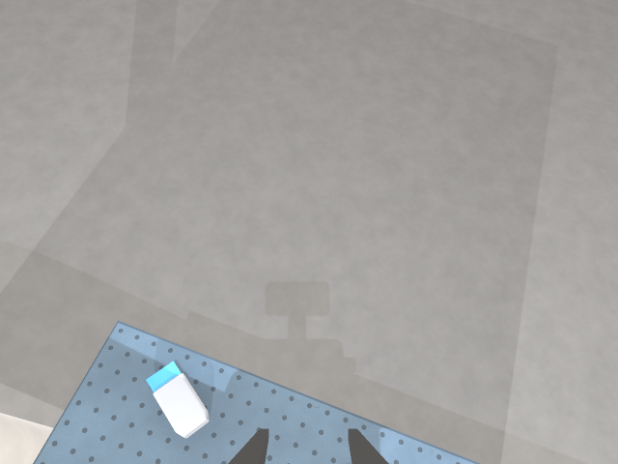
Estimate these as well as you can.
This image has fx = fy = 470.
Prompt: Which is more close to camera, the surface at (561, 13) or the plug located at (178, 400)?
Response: The plug located at (178, 400).

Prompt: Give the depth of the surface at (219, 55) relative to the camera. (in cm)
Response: 162.9 cm.

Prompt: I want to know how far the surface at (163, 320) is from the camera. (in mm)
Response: 1164 mm.

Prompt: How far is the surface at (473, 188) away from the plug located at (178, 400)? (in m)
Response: 1.277 m.

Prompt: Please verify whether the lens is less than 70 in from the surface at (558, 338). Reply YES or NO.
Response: YES.

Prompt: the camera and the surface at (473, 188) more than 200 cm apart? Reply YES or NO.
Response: NO.

